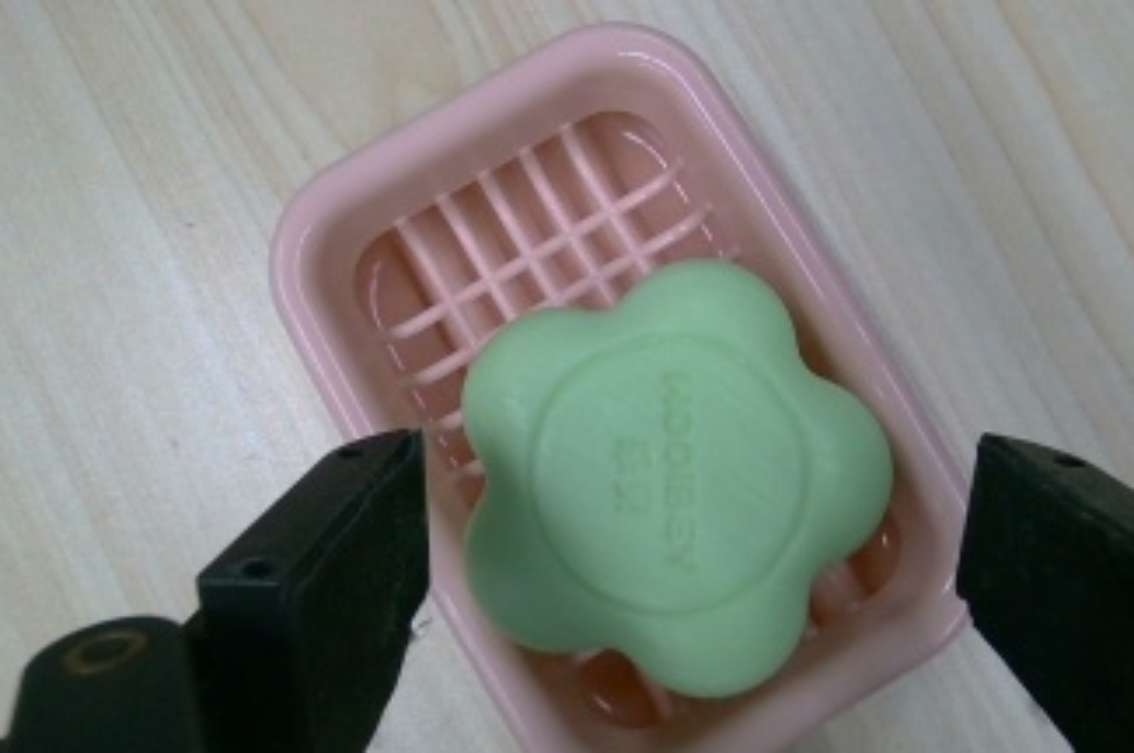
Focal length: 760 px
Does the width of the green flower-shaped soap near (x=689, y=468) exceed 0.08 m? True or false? False.
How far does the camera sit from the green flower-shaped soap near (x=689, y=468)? About 11 cm.
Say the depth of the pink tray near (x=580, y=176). About 15 cm.
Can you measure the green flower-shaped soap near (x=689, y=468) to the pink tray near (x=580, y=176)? About 7 cm.
